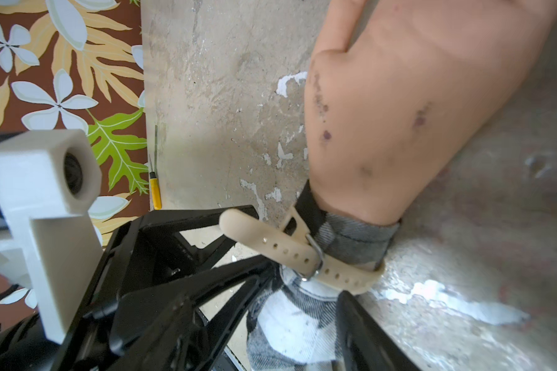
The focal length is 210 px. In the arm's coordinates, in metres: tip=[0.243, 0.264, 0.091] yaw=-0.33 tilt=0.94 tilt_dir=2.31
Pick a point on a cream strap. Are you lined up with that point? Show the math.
Cream strap: at (289, 250)
Spot straight below the gripper: (299, 284)
Error right in the picture ≈ 0.003 m
Error up in the picture ≈ 0.021 m
Picture right, in the arm's axes = (cos(yaw), sin(yaw)) = (cos(-0.33), sin(-0.33)) = (0.946, -0.324)
Picture up, in the arm's axes = (-sin(yaw), cos(yaw)) = (0.324, 0.946)
Move = error right × picture right + error up × picture up = 0.003 × (0.946, -0.324) + 0.021 × (0.324, 0.946) = (0.010, 0.019) m
Goal = tip + move = (0.243, 0.264) + (0.010, 0.019) = (0.253, 0.283) m
Distance to move = √(0.010² + 0.019²) = 0.021 m
Lined up (within 0.02 m)? 0.021 ≥ 0.02, so no
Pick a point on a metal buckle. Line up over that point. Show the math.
Metal buckle: at (311, 276)
Spot straight below the gripper: (299, 284)
Error right in the picture ≈ 0.009 m
Error up in the picture ≈ 0.008 m
Picture right, in the arm's axes = (cos(yaw), sin(yaw)) = (cos(-0.33), sin(-0.33)) = (0.946, -0.324)
Picture up, in the arm's axes = (-sin(yaw), cos(yaw)) = (0.324, 0.946)
Move = error right × picture right + error up × picture up = 0.009 × (0.946, -0.324) + 0.008 × (0.324, 0.946) = (0.011, 0.005) m
Goal = tip + move = (0.243, 0.264) + (0.011, 0.005) = (0.254, 0.269) m
Distance to move = √(0.011² + 0.005²) = 0.012 m
Lined up already (within 0.02 m)? 0.012 < 0.02, so yes
